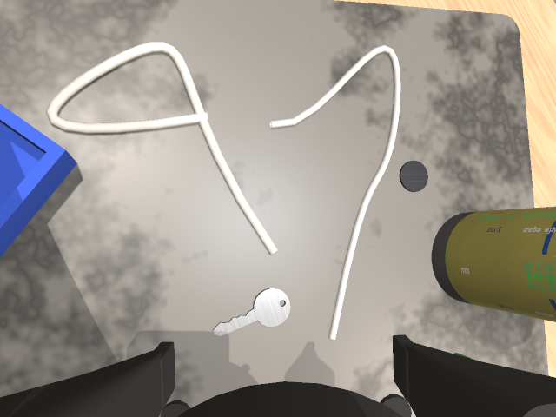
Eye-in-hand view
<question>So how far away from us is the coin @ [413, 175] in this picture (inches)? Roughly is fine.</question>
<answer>The depth is 12 inches.</answer>
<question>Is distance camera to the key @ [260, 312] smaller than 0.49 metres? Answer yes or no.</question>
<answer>Yes</answer>
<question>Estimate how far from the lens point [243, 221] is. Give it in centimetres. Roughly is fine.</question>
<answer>Maybe 28 centimetres.</answer>
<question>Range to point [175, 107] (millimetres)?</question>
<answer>271 millimetres from the camera.</answer>
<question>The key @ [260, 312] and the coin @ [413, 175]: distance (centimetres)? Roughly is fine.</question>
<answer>They're about 14 centimetres apart.</answer>
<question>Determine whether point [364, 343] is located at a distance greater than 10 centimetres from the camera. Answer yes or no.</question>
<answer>Yes</answer>
